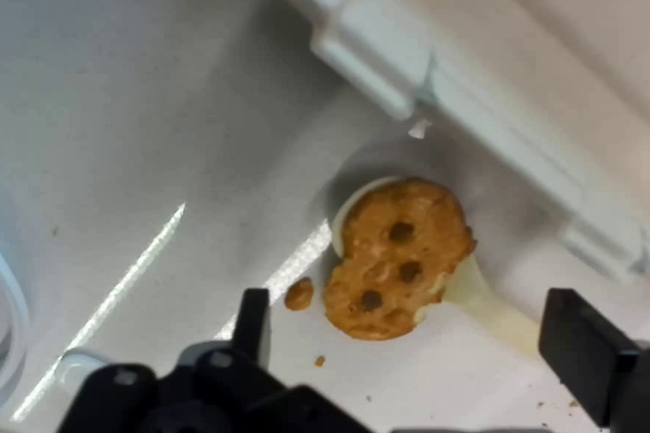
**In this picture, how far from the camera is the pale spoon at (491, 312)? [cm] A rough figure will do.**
19 cm

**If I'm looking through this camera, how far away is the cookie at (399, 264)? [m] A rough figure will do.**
0.17 m

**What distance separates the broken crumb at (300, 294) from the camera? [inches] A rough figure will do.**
7 in

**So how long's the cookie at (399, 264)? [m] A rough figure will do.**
0.06 m

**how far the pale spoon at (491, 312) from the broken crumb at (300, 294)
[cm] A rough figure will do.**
7 cm

